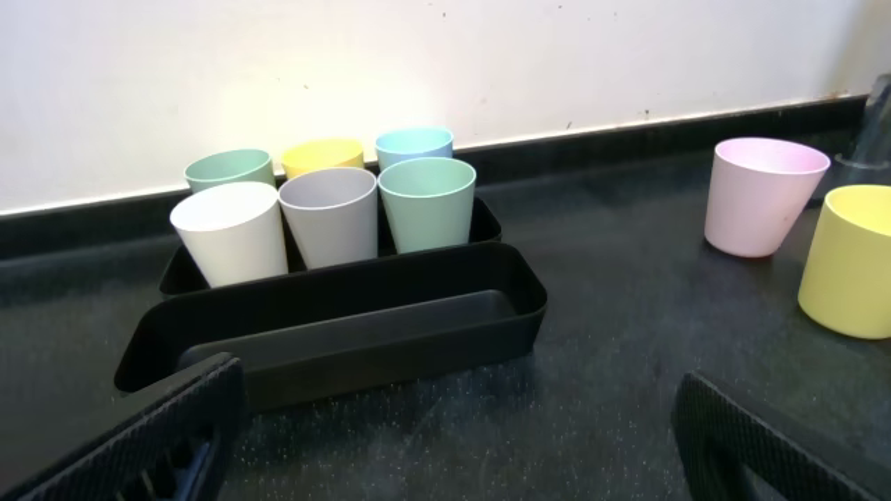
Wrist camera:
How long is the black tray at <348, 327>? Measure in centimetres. 27.5 cm
